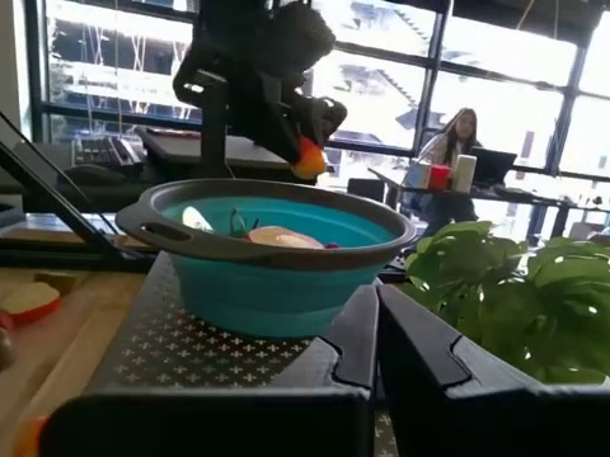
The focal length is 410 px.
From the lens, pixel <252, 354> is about 27 cm away.
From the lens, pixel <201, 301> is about 27 cm away.
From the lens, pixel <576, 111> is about 392 cm away.
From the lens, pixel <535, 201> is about 259 cm away.
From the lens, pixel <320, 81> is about 356 cm away.
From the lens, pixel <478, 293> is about 29 cm away.
